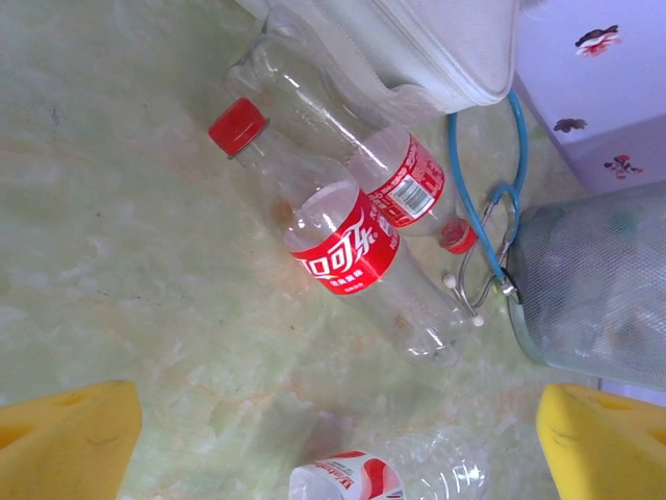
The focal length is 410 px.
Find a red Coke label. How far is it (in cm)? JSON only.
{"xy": [355, 255], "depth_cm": 24.5}
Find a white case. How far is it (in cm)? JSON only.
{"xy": [427, 57], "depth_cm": 26.7}
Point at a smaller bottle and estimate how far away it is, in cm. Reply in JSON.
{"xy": [429, 464], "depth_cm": 36.0}
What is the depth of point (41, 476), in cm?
6.4
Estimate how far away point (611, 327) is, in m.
0.43
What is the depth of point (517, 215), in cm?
50.7
